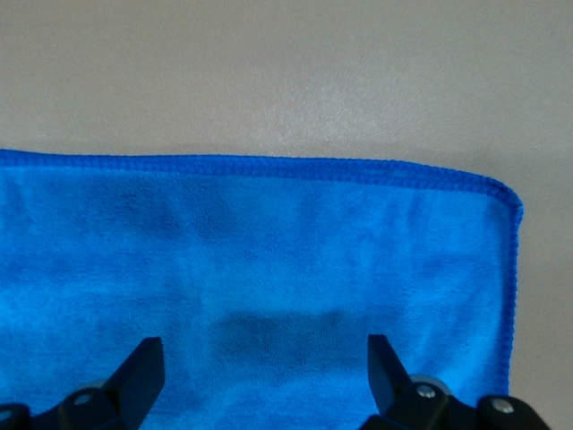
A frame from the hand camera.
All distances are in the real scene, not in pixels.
direct distance point <325, 313>–point <502, 146> ... 4.8 in.
Distance (point <77, 386>, point <402, 139>) ... 8.1 in.
real distance point <123, 91> to point <303, 305> ... 5.3 in.
measured depth of point <325, 313> ... 6.8 in.
distance camera to point <517, 296> ... 7.1 in.
point <77, 386> camera range ... 6.8 in.
point <502, 146> range from camera ... 6.7 in.
